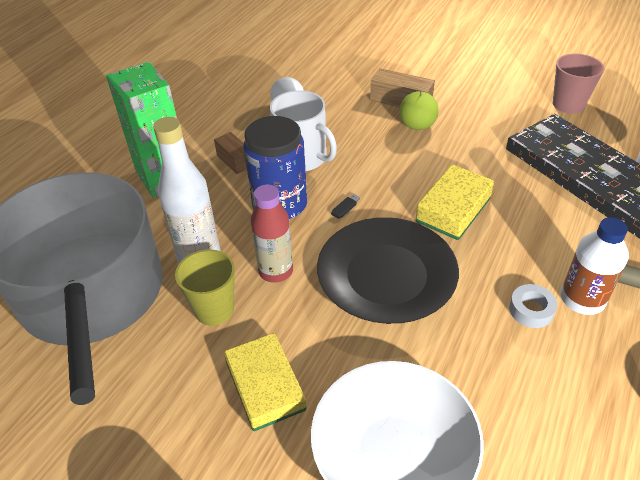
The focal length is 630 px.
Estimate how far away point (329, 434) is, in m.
0.674
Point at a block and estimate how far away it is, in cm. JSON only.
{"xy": [397, 86], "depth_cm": 109.1}
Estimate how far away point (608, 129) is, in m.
1.057
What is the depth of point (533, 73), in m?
1.183
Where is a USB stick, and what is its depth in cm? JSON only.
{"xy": [345, 206], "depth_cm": 93.4}
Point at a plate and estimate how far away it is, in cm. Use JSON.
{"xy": [387, 270], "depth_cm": 85.0}
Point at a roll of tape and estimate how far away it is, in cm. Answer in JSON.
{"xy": [531, 315], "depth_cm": 77.3}
